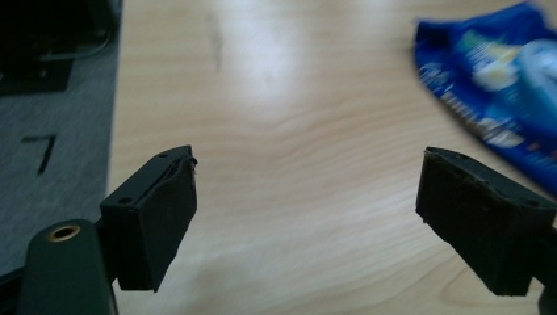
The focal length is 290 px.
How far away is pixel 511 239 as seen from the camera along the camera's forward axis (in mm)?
65

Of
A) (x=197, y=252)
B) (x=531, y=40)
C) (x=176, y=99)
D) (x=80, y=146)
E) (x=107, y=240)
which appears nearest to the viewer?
(x=107, y=240)

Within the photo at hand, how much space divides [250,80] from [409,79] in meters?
0.13

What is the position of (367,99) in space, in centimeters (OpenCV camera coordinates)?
(6.5, -4.1, 20.3)

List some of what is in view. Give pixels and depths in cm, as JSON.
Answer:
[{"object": "pack", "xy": [493, 92], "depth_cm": 20.3}]

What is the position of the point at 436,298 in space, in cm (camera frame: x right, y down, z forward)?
(7.1, 6.3, 12.5)

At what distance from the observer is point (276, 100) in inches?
7.56

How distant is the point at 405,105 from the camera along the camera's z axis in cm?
20.4

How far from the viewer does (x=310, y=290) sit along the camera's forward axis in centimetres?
12.1

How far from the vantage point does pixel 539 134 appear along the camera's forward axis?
0.18 meters

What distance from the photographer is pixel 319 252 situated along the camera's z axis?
0.13m

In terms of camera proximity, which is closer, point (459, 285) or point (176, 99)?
point (459, 285)

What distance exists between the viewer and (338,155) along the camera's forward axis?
169mm

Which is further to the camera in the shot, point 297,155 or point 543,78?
point 543,78

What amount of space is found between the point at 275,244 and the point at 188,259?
3.9 centimetres

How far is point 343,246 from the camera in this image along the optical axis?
5.32 inches

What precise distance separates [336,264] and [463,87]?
173mm

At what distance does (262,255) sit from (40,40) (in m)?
1.12
